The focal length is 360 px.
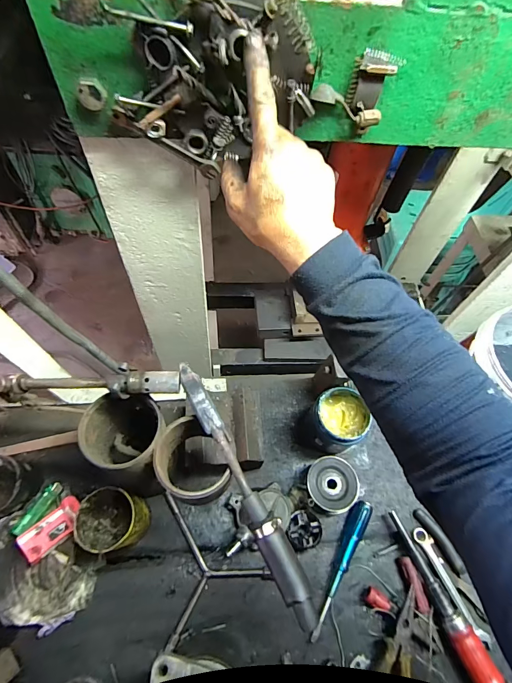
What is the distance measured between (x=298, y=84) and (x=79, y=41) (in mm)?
196

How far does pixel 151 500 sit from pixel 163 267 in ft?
1.24

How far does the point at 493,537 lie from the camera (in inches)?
9.13

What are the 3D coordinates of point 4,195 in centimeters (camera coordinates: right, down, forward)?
(-111.9, -64.8, 158.4)

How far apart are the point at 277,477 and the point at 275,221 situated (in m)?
0.44

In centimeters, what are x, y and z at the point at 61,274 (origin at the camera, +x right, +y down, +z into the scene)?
(-101.5, -35.0, 186.0)

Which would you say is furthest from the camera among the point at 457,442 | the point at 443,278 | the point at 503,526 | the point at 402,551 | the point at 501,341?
the point at 443,278

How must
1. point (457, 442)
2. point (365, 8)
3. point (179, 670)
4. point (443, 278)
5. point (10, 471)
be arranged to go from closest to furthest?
point (457, 442), point (365, 8), point (179, 670), point (10, 471), point (443, 278)

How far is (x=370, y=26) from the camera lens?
313 mm

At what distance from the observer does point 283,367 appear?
0.96m

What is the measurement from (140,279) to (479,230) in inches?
39.39

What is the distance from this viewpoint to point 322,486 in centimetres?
56.3

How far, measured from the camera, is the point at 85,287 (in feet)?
6.38

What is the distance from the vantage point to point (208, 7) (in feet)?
0.92

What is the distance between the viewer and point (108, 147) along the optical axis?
40.3 centimetres

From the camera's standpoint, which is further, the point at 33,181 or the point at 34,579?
the point at 33,181

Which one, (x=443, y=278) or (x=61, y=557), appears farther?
(x=443, y=278)

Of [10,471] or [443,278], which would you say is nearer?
[10,471]

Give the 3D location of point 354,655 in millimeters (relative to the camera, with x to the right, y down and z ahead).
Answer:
(137, 438, 497)

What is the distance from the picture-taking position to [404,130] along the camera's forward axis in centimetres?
39.4

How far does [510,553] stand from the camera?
0.22 metres

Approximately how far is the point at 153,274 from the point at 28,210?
1.51 meters

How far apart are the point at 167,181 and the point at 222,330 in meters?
1.25
